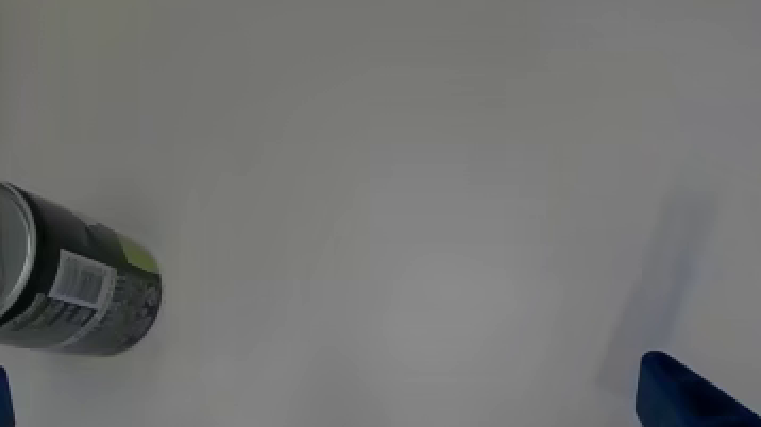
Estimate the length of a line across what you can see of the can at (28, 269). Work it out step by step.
True size ≈ 5.0 cm
Edge pixels: (9, 344), (46, 200)
Size in the image = √((46 - 9)² + (344 - 200)²) = 149 px
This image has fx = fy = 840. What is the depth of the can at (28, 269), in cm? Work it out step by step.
Distance = focal length · true size / size in the image = 840 · 5.0 / 149 = 28.2 cm
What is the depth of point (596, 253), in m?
0.332
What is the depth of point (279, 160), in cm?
36.9
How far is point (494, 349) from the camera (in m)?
0.328
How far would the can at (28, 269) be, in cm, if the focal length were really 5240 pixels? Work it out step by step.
Distance = focal length · true size / size in the image = 5240 · 5.0 / 149 = 175.8 cm
